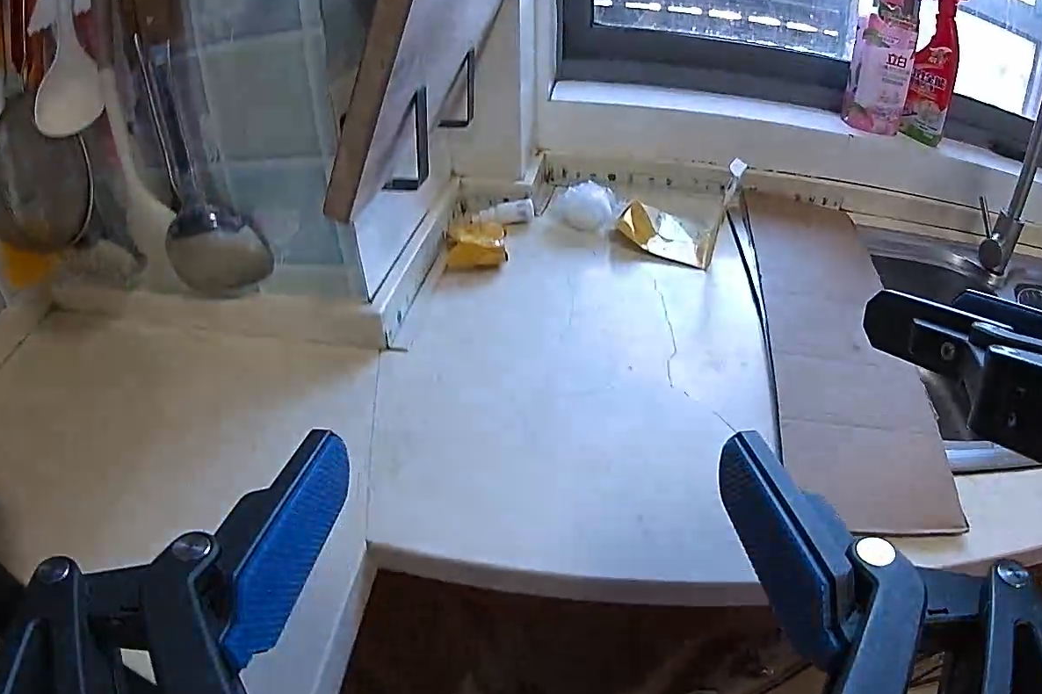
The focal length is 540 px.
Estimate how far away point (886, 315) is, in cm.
14.1
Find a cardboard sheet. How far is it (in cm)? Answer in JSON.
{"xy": [859, 435], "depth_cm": 36.4}
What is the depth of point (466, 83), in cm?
49.5
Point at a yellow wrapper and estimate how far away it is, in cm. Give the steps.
Location: (473, 244)
Opposite edges: (448, 245), (504, 245)
Size in pixels = 504 - 448 = 56 px
Physical size ≈ 5.7 cm
Depth = focal length × physical size / size in pixels = 540 × 5.7 / 56 = 55.0 cm
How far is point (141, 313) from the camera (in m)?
0.486
